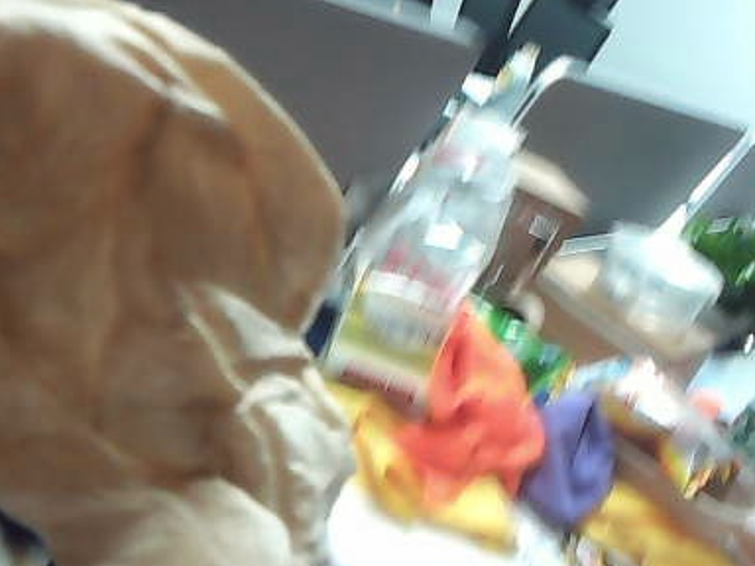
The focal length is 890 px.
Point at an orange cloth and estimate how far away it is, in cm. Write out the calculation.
Pixel: (482, 427)
Endpoints: (441, 502), (513, 358)
Size in pixels = √((513 − 441)² + (502 − 358)²) = 161 px
Physical size ≈ 15.6 cm
Depth = focal length × physical size / size in pixels = 890 × 15.6 / 161 = 86.2 cm
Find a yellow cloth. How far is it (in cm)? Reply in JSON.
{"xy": [478, 513], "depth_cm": 79.9}
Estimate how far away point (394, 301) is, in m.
0.819
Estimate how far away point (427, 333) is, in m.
0.817
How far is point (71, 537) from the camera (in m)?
0.108
